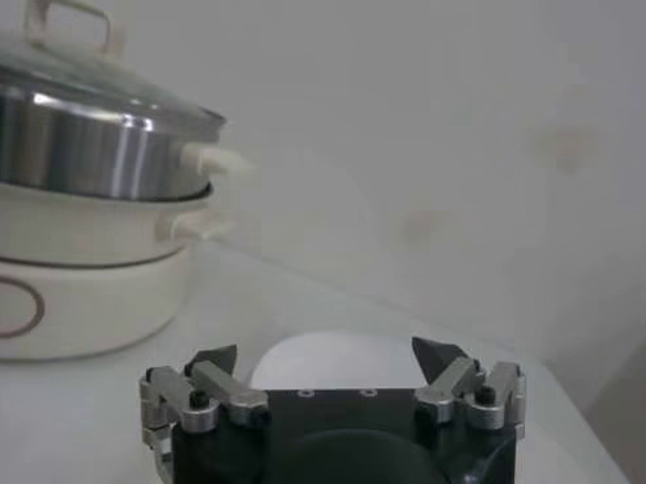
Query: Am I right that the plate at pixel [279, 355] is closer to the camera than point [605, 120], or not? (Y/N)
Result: Y
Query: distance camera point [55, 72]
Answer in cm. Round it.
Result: 28 centimeters
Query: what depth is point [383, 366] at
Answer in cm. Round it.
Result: 51 centimeters
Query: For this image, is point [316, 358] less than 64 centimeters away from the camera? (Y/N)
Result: Y
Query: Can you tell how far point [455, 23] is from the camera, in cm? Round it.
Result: 62 centimeters
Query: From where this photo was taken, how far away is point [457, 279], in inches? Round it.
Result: 28 inches
